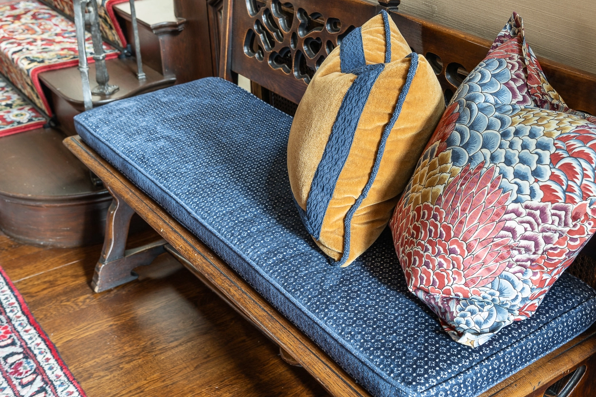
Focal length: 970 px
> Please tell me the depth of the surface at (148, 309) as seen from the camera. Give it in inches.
90.9in.
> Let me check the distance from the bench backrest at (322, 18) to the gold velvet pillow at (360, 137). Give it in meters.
0.621m.
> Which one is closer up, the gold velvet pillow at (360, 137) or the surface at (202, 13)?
The gold velvet pillow at (360, 137).
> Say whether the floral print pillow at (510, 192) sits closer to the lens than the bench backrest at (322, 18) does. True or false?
True.
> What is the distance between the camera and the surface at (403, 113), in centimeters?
165.3cm.
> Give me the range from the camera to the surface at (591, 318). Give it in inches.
65.9in.
